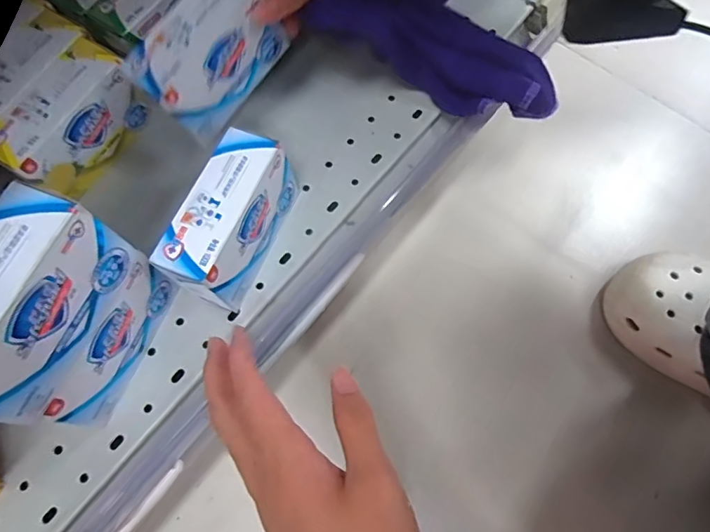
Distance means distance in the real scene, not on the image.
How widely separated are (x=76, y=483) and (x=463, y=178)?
1.346 ft

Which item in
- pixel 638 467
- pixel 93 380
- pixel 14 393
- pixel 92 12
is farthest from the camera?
pixel 638 467

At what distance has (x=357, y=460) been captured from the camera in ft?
0.720

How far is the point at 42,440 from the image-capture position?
314 mm

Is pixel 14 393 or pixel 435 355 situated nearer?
pixel 14 393

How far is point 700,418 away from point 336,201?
1.276ft

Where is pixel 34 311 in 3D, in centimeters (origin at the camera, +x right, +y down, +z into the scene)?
(-14.1, 2.0, 23.1)

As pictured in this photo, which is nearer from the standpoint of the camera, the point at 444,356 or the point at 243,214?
the point at 243,214

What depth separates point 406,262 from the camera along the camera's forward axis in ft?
1.611

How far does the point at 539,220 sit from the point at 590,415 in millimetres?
198

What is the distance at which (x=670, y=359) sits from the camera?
43.1cm

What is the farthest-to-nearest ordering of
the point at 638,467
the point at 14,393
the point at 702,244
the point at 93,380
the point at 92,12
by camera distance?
1. the point at 702,244
2. the point at 638,467
3. the point at 92,12
4. the point at 93,380
5. the point at 14,393

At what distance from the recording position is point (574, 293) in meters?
0.482

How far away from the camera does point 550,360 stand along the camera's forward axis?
0.463m

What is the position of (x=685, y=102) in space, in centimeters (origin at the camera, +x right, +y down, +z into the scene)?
(38.2, -18.9, 54.9)

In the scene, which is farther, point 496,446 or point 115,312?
point 496,446

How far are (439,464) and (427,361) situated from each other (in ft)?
0.298

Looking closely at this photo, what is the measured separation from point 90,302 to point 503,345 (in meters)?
0.351

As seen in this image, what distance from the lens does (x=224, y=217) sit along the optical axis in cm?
29.2

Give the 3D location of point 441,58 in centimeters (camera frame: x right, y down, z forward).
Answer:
(6.0, -14.4, 34.4)

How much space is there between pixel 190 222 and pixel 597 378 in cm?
38.3

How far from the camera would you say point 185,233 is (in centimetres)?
29.0

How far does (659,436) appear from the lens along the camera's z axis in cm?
43.8
